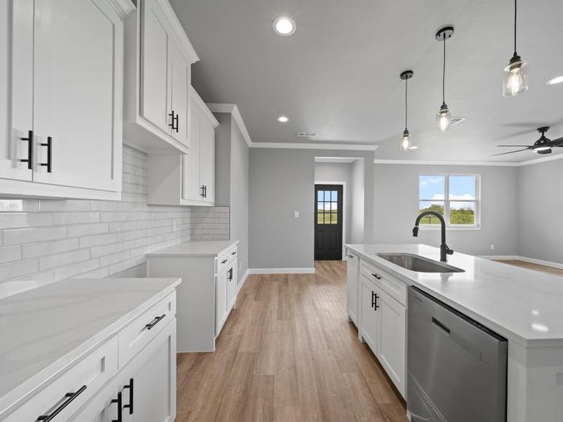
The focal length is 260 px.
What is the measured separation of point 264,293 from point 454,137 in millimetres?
4468

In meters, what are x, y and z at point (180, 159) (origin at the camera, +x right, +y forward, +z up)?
(-0.90, 2.39, 0.46)

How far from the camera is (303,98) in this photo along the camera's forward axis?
3.24m

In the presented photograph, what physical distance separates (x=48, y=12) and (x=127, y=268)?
156 cm

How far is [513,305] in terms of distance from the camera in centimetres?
100

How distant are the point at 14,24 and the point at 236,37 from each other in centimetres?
159

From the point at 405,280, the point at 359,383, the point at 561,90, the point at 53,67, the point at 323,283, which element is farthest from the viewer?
the point at 323,283

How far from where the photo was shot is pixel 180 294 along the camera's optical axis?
233cm

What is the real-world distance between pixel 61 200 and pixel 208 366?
5.34 ft

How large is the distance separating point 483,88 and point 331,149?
2907 millimetres

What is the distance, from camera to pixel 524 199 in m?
6.62

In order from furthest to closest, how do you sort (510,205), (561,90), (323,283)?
(510,205), (323,283), (561,90)

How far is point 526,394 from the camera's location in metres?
0.78

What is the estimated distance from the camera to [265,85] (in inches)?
115

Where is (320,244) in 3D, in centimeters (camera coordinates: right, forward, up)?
(107, 691, -90)

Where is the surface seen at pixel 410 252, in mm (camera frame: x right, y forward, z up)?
(1200, 2324, -388)

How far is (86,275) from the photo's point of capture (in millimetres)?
1568

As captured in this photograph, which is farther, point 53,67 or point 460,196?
point 460,196

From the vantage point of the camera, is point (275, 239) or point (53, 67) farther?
point (275, 239)

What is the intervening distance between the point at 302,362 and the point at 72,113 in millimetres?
2229

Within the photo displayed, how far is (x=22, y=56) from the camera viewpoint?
0.86 metres

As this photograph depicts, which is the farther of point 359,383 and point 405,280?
point 359,383

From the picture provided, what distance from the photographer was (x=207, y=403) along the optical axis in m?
1.73
